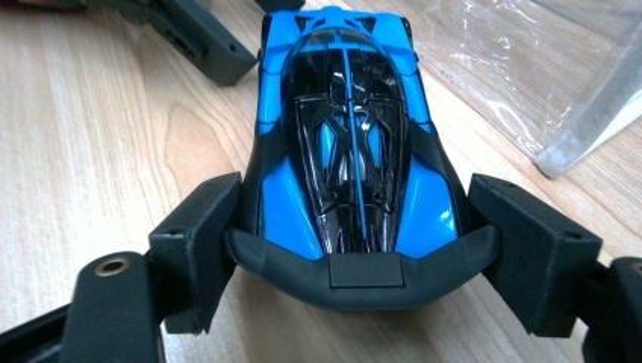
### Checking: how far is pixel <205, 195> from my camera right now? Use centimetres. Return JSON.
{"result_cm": 7.9}

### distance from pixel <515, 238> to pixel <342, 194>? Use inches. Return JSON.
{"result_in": 1.6}

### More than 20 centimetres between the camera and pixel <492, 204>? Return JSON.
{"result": false}

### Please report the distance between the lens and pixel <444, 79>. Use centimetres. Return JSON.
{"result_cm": 16.4}

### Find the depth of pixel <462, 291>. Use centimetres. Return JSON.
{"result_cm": 10.7}

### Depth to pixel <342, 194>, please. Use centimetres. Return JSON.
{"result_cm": 8.4}

